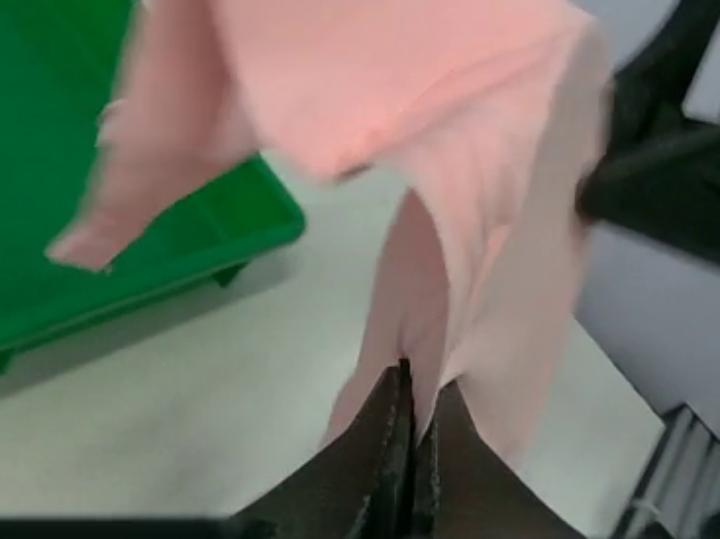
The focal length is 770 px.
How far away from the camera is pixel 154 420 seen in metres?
0.44

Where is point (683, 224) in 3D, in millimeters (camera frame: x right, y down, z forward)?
(91, -13, 208)

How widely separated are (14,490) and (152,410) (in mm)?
82

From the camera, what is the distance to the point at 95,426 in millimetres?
418

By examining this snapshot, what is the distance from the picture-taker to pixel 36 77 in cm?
53.8

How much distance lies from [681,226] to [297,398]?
33.5 centimetres

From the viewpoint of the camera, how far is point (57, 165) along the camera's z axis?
504 millimetres

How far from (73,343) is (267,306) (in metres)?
0.14

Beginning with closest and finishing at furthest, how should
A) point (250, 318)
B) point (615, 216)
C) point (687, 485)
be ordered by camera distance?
point (615, 216) → point (250, 318) → point (687, 485)

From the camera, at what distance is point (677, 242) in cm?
20.9

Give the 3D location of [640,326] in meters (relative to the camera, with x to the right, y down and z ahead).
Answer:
(0.291, 0.059, 0.767)

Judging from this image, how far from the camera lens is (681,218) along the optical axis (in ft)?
0.68

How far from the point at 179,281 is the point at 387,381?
31.0 cm

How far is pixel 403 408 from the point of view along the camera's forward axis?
0.12 m

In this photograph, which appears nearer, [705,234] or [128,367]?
[705,234]

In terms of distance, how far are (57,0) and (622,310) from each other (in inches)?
22.59

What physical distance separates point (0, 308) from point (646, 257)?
56.7 cm

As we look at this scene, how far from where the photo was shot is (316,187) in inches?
25.17

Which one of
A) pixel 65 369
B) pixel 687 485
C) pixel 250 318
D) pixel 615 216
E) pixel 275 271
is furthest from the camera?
pixel 687 485

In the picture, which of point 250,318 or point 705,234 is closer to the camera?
point 705,234

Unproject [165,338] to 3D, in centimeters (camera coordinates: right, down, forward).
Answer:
(-11.4, 4.1, 47.4)

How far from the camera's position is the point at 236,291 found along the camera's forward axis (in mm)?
526
